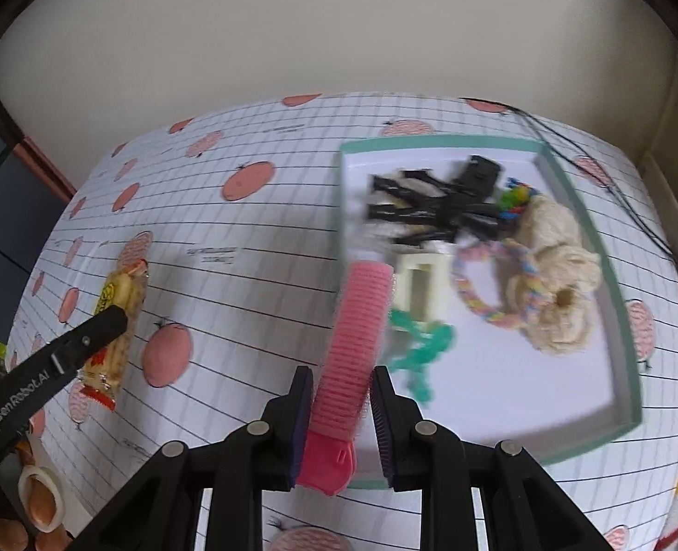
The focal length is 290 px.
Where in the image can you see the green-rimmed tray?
(619, 297)

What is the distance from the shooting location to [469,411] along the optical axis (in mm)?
160

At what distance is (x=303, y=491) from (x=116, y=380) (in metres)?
0.14

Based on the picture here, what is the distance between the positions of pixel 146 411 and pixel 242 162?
0.32 m

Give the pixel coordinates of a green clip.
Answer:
[418, 343]

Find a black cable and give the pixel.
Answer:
[611, 181]

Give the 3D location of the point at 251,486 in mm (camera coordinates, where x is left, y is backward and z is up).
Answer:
(21, -51, -49)

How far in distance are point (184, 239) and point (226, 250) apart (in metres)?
0.07

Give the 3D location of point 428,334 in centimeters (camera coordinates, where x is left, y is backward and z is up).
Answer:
(-5.3, -15.9, -3.4)

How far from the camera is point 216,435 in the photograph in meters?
0.18

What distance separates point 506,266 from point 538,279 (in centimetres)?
4.0

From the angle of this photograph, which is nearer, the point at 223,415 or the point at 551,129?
the point at 223,415

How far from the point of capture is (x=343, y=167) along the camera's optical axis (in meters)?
0.26

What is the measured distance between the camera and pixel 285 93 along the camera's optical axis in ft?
1.43

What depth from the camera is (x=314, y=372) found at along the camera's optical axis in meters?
0.20

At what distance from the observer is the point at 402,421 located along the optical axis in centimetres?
8.1

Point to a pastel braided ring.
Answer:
[494,292]

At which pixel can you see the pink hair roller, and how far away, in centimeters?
(360, 338), 12.1 centimeters

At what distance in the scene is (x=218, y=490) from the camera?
0.05 meters

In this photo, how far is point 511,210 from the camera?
0.20 metres

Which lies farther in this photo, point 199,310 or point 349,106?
point 349,106

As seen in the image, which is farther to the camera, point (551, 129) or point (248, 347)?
point (551, 129)

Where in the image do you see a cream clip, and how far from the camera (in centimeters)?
(420, 288), 17.5 centimeters
